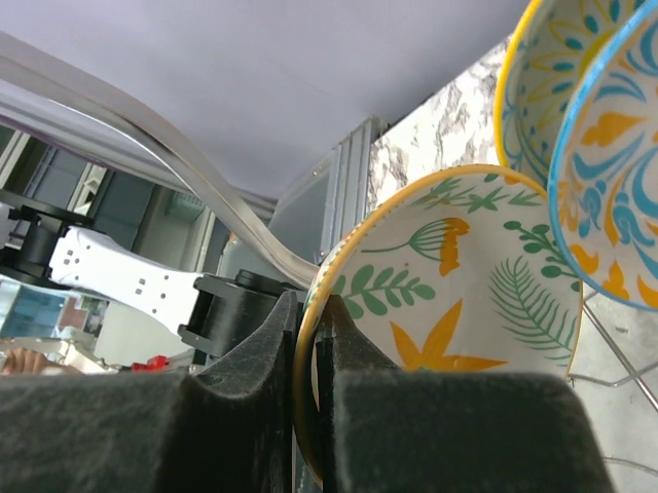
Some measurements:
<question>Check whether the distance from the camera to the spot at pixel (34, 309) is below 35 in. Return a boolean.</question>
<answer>false</answer>
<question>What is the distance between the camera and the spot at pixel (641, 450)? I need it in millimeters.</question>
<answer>190</answer>
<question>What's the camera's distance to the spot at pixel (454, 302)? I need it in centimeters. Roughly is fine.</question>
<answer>18</answer>
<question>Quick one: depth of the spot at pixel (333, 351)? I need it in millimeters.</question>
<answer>88</answer>
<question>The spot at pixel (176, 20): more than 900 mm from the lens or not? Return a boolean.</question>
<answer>false</answer>
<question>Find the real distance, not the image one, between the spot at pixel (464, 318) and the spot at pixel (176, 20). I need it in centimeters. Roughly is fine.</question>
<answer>44</answer>
